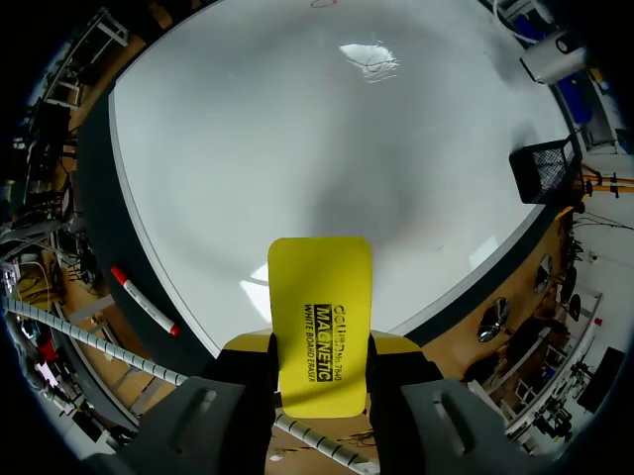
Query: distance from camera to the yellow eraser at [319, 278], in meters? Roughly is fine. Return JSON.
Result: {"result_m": 0.09}
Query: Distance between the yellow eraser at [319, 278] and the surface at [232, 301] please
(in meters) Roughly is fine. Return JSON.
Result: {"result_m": 0.15}
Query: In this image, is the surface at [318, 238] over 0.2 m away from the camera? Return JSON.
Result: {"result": false}
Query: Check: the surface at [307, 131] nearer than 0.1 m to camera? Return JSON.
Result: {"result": false}
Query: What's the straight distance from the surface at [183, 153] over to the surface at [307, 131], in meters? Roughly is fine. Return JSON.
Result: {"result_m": 0.14}
